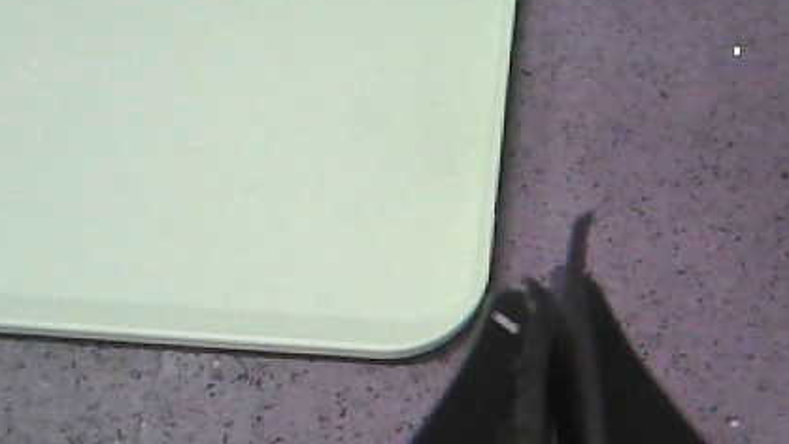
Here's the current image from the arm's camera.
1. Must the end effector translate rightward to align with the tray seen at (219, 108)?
No
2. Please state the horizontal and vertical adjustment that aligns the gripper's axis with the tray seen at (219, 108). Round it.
The alignment correction needed for the tray seen at (219, 108) in the gripper frame is 14 centimeters left and 7 centimeters down.
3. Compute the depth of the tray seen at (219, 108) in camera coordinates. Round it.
In this image, the depth of the tray seen at (219, 108) is roughly 40 centimeters.
